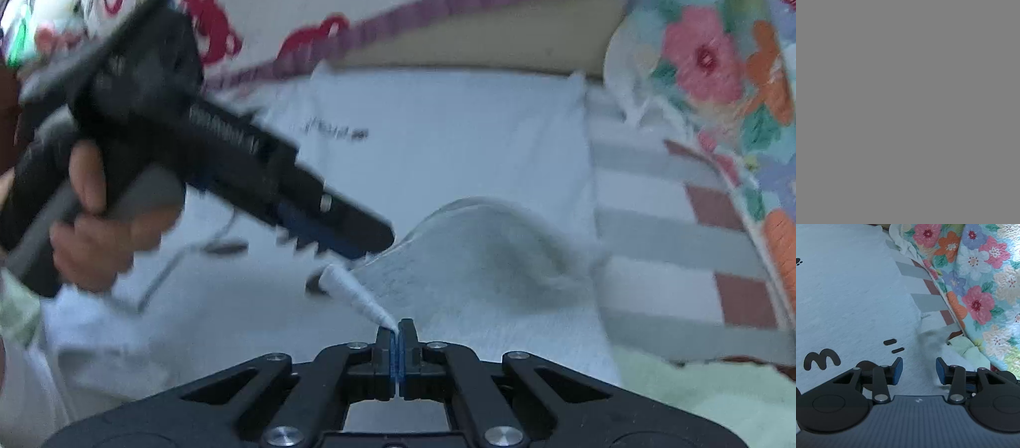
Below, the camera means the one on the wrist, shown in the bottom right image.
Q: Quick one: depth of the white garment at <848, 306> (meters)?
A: 0.204
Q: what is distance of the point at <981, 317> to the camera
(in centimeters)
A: 46.1
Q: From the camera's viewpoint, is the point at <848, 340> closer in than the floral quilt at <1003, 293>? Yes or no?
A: yes
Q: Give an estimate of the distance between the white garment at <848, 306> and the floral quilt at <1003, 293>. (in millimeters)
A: 532
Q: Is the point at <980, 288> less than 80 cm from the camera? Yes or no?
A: yes
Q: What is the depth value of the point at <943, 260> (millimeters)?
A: 501
